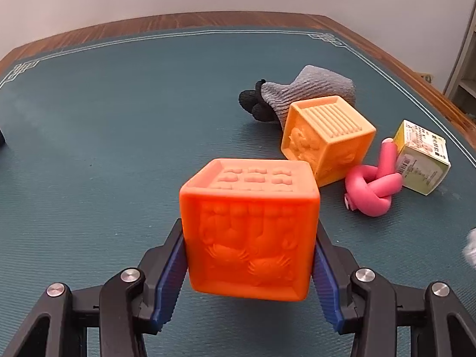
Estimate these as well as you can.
> If the grey sock @ (314, 82) were put where the orange embossed cube @ (249, 214) is and the orange embossed cube @ (249, 214) where the grey sock @ (314, 82) is, would the orange embossed cube @ (249, 214) be moving toward the camera?
A: no B: yes
A
> If you read the image row by row starting at the top edge, which of the orange embossed cube @ (249, 214) or the grey sock @ (314, 82) comes up first?
A: the grey sock B: the orange embossed cube
A
> A curtain is raised over the photo from its bottom edge. Which of the orange embossed cube @ (249, 214) or the grey sock @ (314, 82) gets covered first?
A: the orange embossed cube B: the grey sock
A
> Which would a tape measure from the camera show a smaller reading for, the orange embossed cube @ (249, 214) or the grey sock @ (314, 82)?
A: the orange embossed cube B: the grey sock
A
> Pushing the grey sock @ (314, 82) from its left side in the image, would it travel toward the middle or the edge of the photo?
A: the edge B: the middle
A
